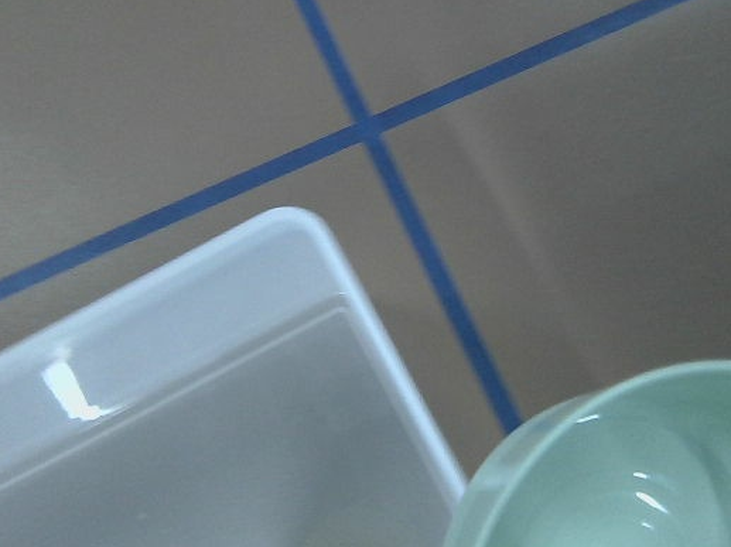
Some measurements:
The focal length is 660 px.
[request] How far away does the point at (562,248) sit from the point where this was shot (cm)? Just the number.
[reply] 29.4
[request] How far away does the point at (51,477) sit from the point where this was shot (cm)? Just the number.
[reply] 30.8
[request] How far away does the point at (706,129) sit from the point where this was shot (cm)? Just the number.
[reply] 29.4
[request] How far away does the point at (424,149) sit from the point where this was shot (cm)? Just the number.
[reply] 31.2
[request] How far away does the point at (629,38) sit from the point where this was shot (cm)? Just the number.
[reply] 30.7
[request] How far away does the point at (275,338) sit from the point where this was shot (cm)? Just the number.
[reply] 30.5
